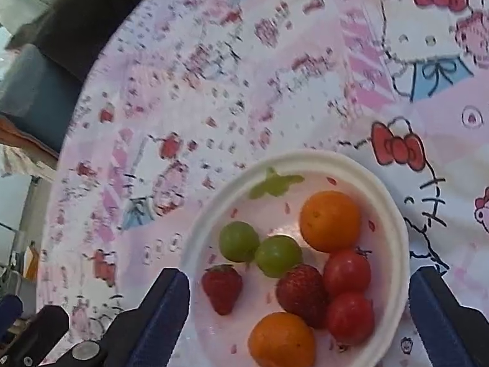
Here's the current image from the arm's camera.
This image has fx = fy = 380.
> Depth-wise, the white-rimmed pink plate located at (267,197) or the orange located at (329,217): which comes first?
The orange
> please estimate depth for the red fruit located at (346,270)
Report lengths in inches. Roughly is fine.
~9 inches
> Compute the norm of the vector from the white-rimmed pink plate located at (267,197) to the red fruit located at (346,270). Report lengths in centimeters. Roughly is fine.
~11 centimeters
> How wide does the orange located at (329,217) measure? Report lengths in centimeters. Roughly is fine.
~4 centimeters
